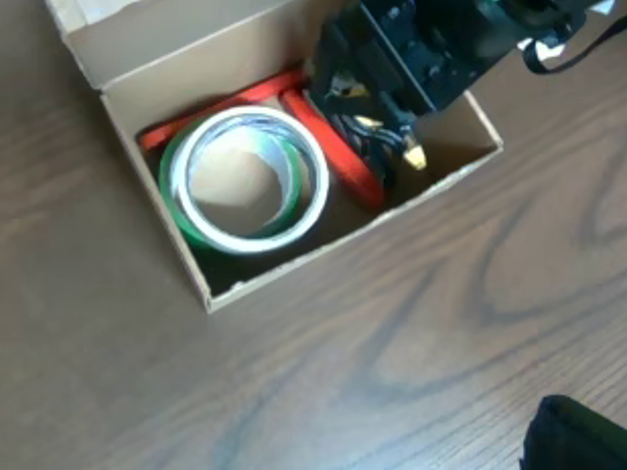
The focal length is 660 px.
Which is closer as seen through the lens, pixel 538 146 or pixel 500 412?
pixel 500 412

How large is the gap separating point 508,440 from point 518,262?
119mm

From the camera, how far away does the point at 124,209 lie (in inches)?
17.87

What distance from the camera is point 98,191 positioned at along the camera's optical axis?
454 mm

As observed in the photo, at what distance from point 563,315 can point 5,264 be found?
38.6cm

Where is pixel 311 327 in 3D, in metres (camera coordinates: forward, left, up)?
(0.456, 0.003, -0.062)

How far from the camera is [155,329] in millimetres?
441

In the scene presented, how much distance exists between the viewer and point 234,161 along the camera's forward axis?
0.462 metres

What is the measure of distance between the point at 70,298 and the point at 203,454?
0.137 meters

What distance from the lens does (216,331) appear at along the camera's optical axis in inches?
17.56

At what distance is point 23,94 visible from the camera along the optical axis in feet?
1.510

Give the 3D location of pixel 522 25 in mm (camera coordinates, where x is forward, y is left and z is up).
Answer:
(274, -83, 85)

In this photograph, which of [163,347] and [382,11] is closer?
[382,11]

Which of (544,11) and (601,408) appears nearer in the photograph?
(544,11)

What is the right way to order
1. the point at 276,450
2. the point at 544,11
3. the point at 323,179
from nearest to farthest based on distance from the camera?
the point at 544,11
the point at 323,179
the point at 276,450

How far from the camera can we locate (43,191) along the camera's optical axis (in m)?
0.448

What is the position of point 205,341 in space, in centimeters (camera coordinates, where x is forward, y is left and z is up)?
(44.4, 7.4, -7.2)

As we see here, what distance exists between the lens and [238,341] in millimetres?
447

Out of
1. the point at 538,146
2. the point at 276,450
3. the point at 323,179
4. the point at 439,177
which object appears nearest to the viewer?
the point at 323,179

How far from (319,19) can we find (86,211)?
208 millimetres

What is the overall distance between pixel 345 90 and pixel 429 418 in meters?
0.225

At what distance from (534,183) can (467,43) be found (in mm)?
226

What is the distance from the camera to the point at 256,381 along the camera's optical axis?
0.443 metres
